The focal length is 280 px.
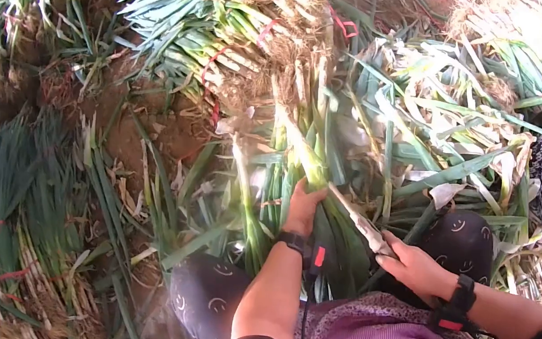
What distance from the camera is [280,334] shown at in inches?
12.12

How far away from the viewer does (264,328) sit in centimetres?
30.8

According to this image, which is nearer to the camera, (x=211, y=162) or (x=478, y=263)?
(x=478, y=263)

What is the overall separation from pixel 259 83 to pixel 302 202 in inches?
15.09

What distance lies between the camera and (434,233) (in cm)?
42.3

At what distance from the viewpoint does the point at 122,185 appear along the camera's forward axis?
2.840ft

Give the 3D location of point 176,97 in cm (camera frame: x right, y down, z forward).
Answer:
(-38.5, -27.8, 101.9)

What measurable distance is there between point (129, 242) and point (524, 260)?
150.9cm

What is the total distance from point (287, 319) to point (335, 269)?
0.194m

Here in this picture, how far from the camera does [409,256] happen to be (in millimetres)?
363

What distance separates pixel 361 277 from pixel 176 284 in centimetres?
34.9

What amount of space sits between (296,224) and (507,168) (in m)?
0.506

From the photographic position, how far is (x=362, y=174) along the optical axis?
63.7 centimetres

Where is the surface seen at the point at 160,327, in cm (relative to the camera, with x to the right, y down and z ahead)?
(-38.9, 48.6, 73.0)

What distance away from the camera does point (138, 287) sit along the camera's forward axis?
76.3 cm

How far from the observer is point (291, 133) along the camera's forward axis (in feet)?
2.141

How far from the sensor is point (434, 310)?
0.320m

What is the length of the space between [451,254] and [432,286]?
0.094 m

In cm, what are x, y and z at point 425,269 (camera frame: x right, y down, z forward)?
(22.1, 15.0, 33.7)
